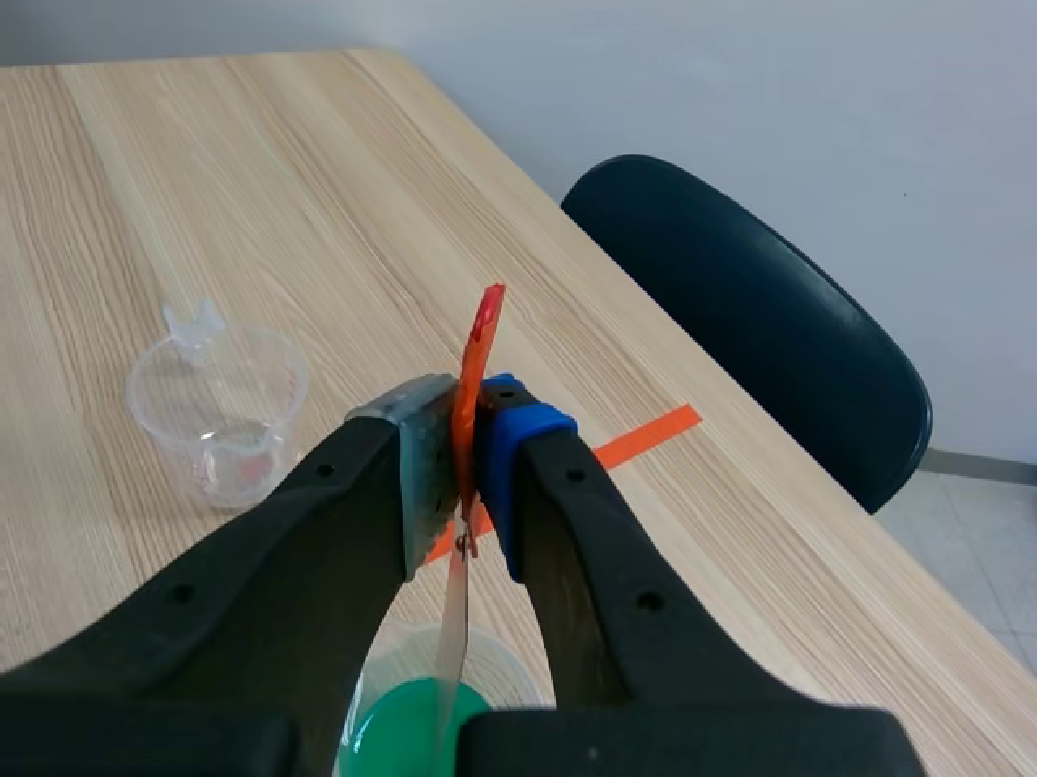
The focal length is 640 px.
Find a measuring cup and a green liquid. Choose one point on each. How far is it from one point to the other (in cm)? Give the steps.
Measuring cup: at (243, 381), depth ≈ 40.7 cm
Green liquid: at (394, 743), depth ≈ 31.9 cm
Offset across the image ≈ 21.8 cm
Depth offset = 40.7 - 31.9 = 8.8 cm
Distance = sqrt(offset across the image^2 + depth offset^2) = sqrt(21.8^2 + 8.8^2) = 23.5 cm
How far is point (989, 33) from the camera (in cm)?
81.9
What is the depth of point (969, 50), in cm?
83.5
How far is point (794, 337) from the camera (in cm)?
57.8
